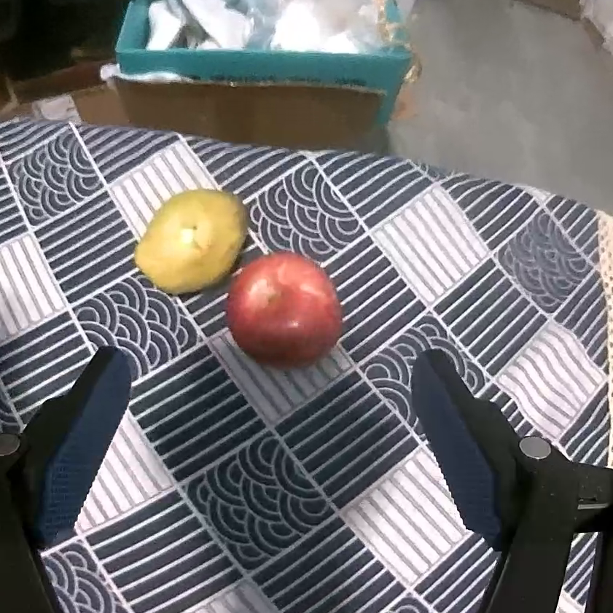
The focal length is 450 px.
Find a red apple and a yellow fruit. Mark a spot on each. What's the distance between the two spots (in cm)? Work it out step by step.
Red apple: at (284, 315), depth ≈ 25.2 cm
Yellow fruit: at (191, 243), depth ≈ 27.1 cm
Gap across the image ≈ 6.9 cm
Depth gap = 27.1 - 25.2 = 1.9 cm
Distance = √(gap across the image² + depth gap²) = √(6.9² + 1.9²) = 7.2 cm
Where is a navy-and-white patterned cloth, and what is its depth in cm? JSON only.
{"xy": [272, 539], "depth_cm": 23.2}
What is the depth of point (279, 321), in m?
0.252
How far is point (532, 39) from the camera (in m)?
1.179
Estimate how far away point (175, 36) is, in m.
0.525
